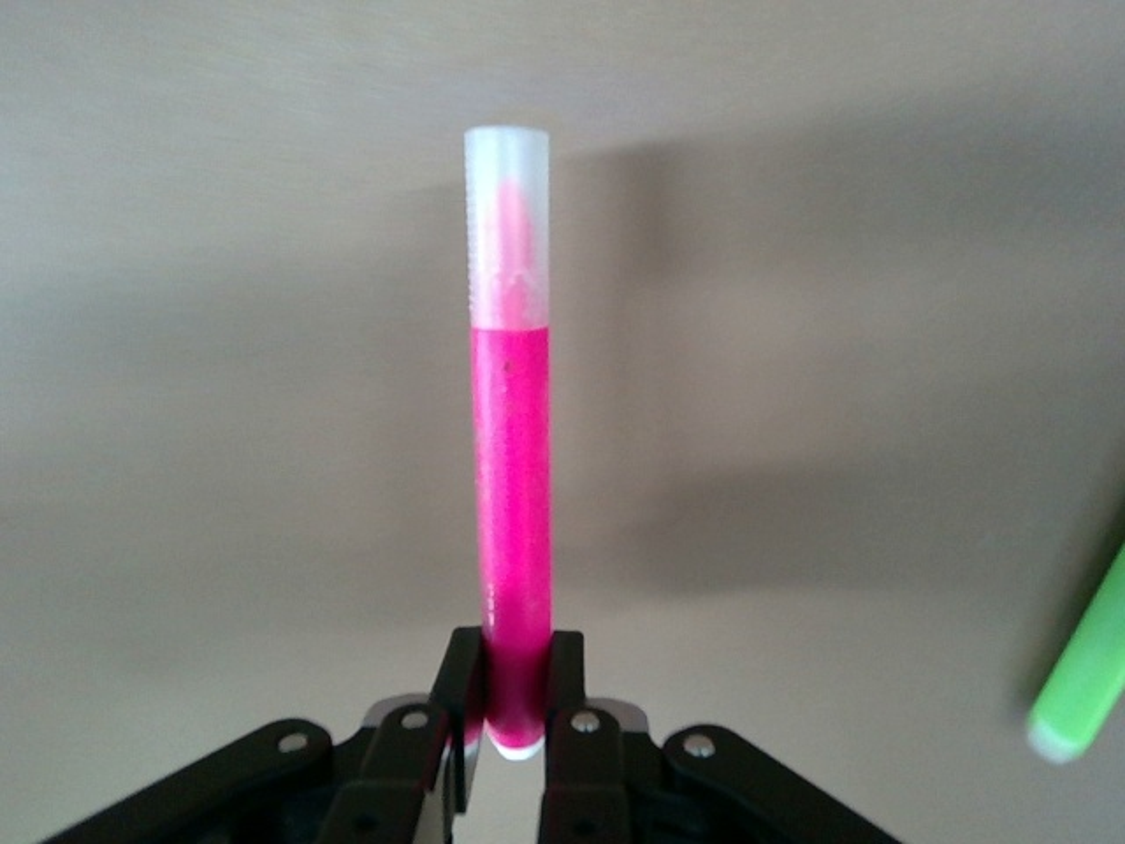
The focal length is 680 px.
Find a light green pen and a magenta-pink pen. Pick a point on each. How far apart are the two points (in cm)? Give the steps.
Light green pen: pixel (1083, 686), depth ~ 19.3 cm
Magenta-pink pen: pixel (505, 157), depth ~ 12.4 cm
Difference in the image plane ~ 20.2 cm
Depth difference = 19.3 - 12.4 = 6.9 cm
Distance = sqrt(difference in the image plane**2 + depth difference**2) = sqrt(20.2**2 + 6.9**2) = 21.3 cm
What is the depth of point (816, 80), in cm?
14.9
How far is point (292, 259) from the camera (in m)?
0.184
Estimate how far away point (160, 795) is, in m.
0.099
